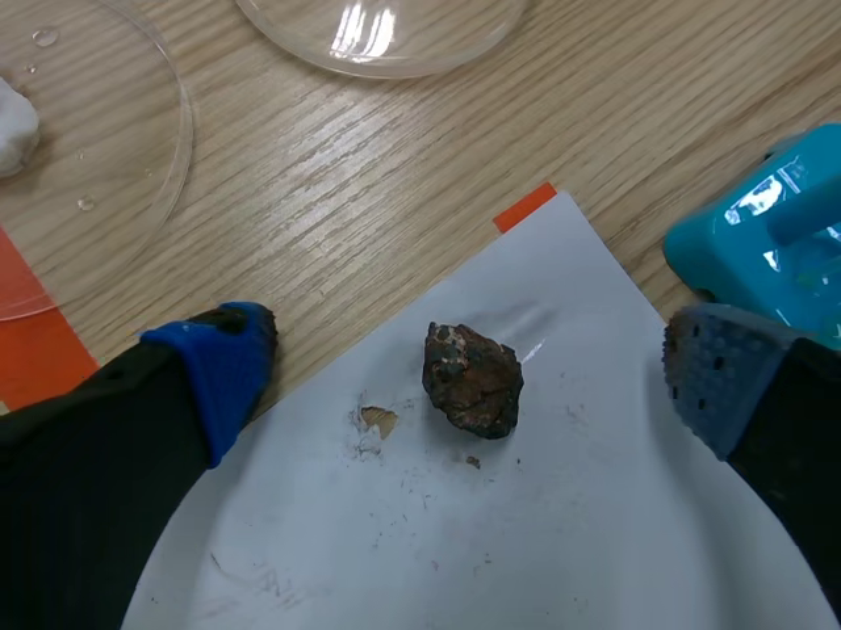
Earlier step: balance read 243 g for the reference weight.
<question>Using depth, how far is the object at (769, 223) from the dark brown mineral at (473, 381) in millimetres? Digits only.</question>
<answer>82</answer>
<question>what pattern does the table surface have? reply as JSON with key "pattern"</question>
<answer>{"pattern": "wood grain"}</answer>
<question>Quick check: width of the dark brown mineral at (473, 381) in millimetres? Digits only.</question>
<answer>21</answer>
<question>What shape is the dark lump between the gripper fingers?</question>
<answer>It's an irregular, angular chunk.</answer>
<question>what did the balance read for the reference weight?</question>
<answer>243 g</answer>
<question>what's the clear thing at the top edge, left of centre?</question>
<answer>clear round dish</answer>
